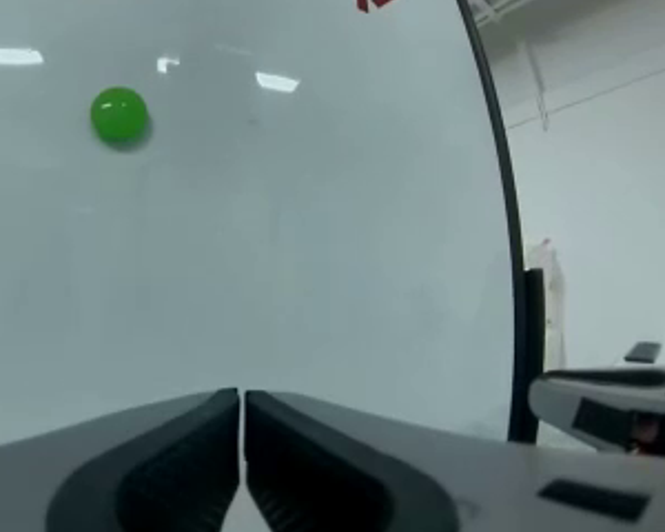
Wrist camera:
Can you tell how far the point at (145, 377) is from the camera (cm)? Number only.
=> 14.8
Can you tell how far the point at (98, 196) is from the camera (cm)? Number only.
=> 13.7
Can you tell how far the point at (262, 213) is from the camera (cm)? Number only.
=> 18.6
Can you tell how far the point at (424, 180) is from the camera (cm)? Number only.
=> 26.1
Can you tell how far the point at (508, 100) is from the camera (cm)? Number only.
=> 220.9
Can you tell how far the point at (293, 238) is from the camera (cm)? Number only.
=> 19.6
